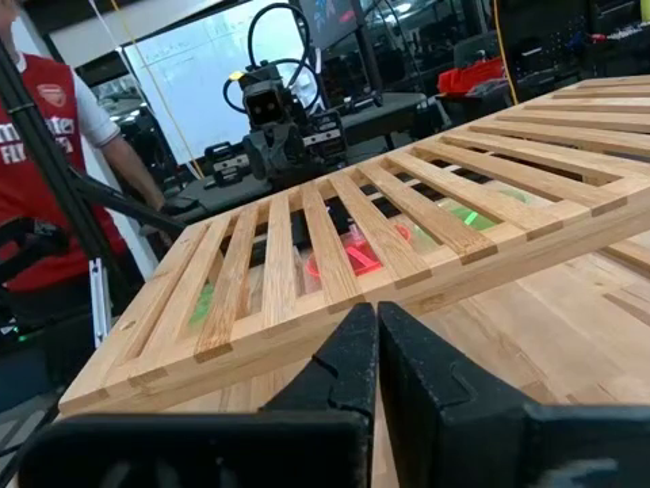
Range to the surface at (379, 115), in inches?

41.7 in

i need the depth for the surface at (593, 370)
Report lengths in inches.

12.2 in

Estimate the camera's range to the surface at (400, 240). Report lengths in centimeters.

20.3 cm

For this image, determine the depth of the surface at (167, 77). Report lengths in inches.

135.7 in

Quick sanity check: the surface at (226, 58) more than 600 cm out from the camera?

no

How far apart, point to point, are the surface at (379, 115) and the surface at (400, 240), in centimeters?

91.5 cm

